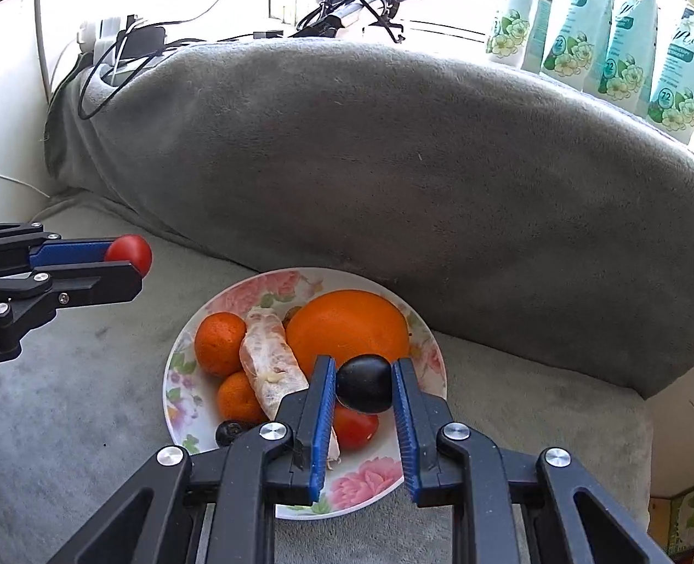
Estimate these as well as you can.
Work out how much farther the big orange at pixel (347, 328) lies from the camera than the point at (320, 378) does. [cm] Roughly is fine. The depth of the big orange at pixel (347, 328) exceeds that of the point at (320, 378) by 8 cm.
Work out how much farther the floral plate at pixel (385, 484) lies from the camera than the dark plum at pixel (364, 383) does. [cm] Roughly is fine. The depth of the floral plate at pixel (385, 484) exceeds that of the dark plum at pixel (364, 383) by 3 cm.
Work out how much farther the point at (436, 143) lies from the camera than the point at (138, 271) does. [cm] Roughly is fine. The depth of the point at (436, 143) exceeds that of the point at (138, 271) by 3 cm.
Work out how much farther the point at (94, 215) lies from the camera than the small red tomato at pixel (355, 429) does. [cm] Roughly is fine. The depth of the point at (94, 215) exceeds that of the small red tomato at pixel (355, 429) by 20 cm.
